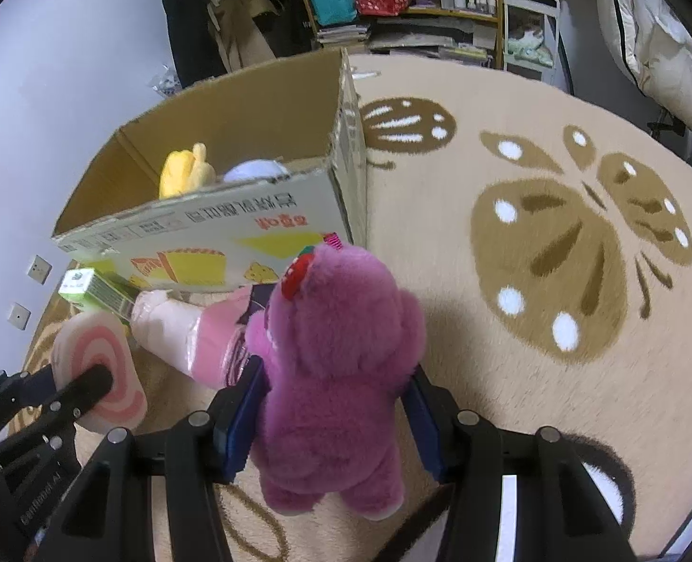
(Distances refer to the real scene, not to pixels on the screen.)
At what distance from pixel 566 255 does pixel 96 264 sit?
0.376m

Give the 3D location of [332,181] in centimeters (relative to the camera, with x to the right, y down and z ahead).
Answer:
(-0.5, -3.8, 10.9)

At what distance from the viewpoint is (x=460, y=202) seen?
215mm

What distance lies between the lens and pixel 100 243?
0.146m

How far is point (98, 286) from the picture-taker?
171 millimetres

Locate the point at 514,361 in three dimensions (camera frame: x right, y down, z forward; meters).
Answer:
(0.106, 0.049, 0.156)

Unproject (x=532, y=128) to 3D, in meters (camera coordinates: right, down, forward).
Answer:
(0.213, -0.173, 0.247)

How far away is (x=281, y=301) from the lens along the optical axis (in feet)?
0.321

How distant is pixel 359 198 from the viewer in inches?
7.18

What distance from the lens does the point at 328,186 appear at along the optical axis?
0.111m

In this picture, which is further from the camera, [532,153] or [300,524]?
[532,153]

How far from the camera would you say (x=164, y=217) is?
12.4 centimetres

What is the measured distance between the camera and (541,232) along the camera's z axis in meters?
0.190

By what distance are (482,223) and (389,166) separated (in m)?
0.097

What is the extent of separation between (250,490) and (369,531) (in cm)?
7.9

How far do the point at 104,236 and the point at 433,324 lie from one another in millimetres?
219

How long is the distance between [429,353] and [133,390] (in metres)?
0.193

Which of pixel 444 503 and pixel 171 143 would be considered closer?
pixel 444 503

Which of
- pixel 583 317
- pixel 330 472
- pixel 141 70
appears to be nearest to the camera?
pixel 330 472

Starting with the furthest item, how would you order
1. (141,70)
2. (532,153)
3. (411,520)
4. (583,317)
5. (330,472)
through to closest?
(141,70), (532,153), (583,317), (411,520), (330,472)

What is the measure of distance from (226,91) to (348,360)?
9.06 inches

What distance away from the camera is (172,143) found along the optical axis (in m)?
0.234
